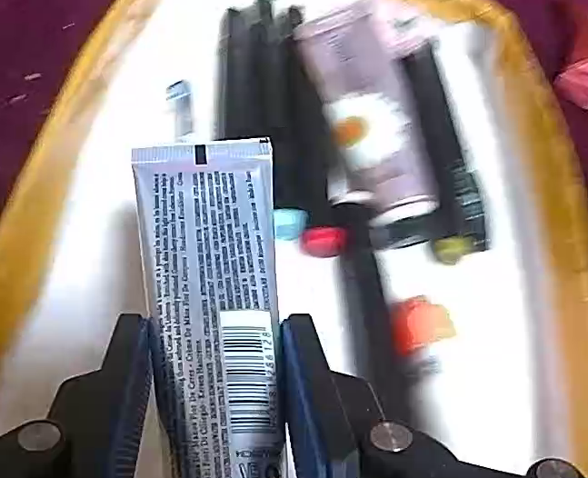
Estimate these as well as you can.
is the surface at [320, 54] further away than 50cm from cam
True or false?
False.
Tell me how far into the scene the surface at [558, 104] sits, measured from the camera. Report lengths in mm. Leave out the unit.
332
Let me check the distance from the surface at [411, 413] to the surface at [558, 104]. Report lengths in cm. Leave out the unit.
25.6
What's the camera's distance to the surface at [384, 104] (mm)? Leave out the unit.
218
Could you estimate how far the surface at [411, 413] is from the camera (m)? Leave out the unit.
0.164
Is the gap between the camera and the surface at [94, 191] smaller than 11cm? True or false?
False.
